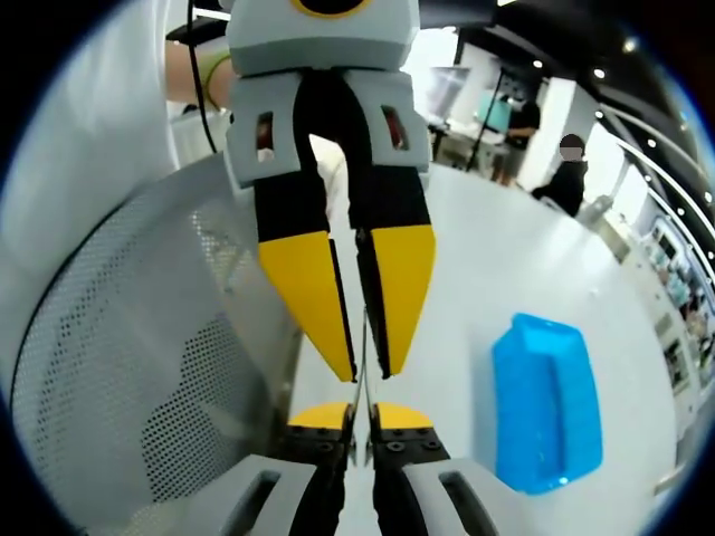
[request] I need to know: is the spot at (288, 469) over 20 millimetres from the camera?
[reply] yep
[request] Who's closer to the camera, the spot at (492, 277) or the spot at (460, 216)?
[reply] the spot at (492, 277)
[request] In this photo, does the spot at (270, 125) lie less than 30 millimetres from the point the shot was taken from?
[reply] nope
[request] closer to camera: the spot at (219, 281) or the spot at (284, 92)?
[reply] the spot at (284, 92)
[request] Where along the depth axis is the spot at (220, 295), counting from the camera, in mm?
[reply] 169 millimetres
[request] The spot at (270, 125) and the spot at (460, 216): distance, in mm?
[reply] 417 millimetres
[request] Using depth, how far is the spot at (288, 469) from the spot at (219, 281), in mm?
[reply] 162 millimetres
